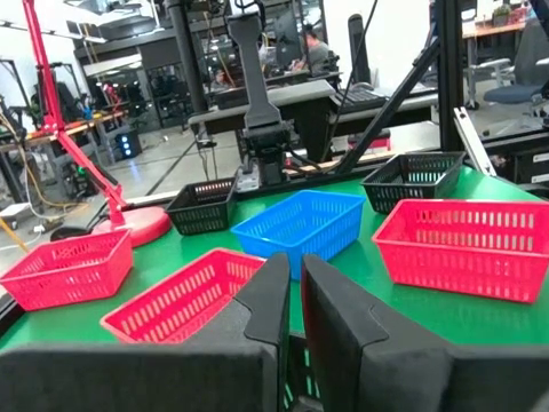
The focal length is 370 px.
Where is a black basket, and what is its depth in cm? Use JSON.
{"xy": [420, 175], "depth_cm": 63.6}
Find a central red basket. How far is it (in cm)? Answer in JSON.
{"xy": [162, 316], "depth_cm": 37.4}
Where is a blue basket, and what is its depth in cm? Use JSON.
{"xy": [280, 227], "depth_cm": 52.6}
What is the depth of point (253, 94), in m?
0.75
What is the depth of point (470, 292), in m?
0.35
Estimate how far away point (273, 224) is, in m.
0.52
